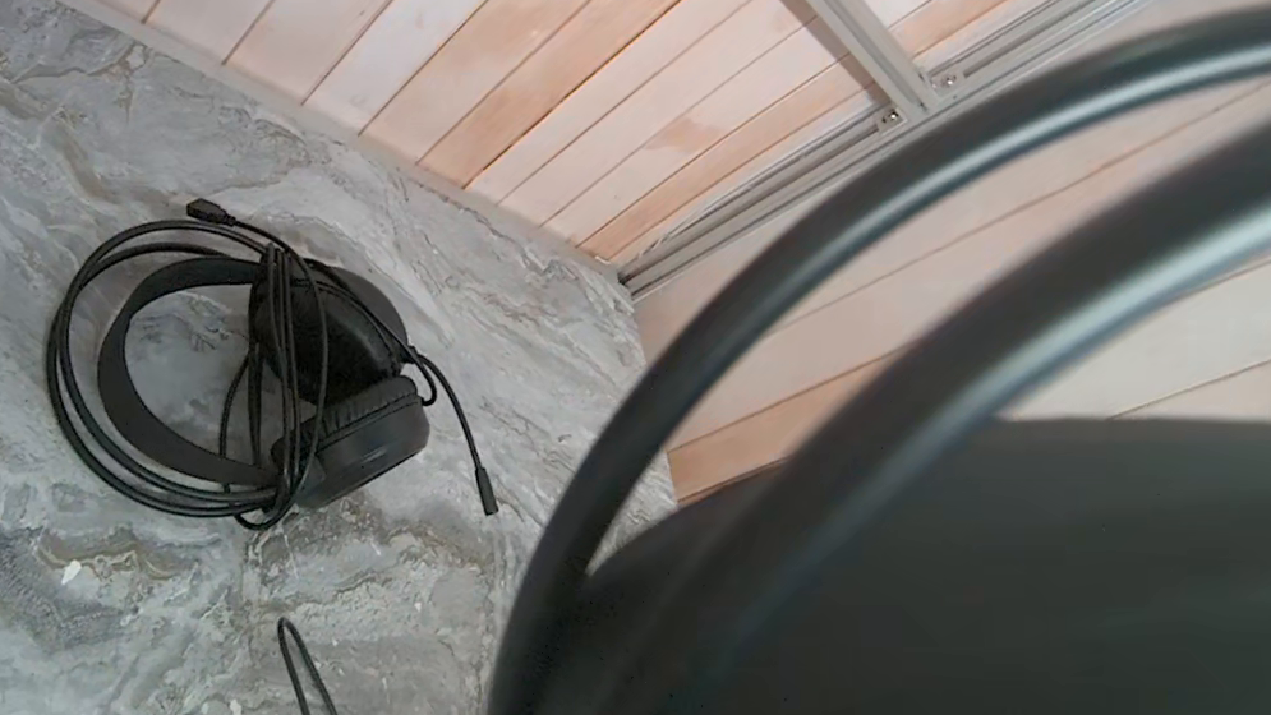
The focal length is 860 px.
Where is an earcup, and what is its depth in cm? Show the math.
Pixel: (376, 425)
Edges: (310, 465), (422, 400)
Apparent size = √((422 − 310)² + (465 − 400)²) = 129 px
True size ≈ 7.8 cm
Depth = focal length × true size ÷ apparent size = 860 × 7.8 ÷ 129 = 52.0 cm
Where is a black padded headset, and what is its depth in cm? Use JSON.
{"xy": [334, 351], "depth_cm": 54.6}
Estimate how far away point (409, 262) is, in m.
0.761
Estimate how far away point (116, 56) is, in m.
0.620
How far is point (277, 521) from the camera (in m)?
0.503
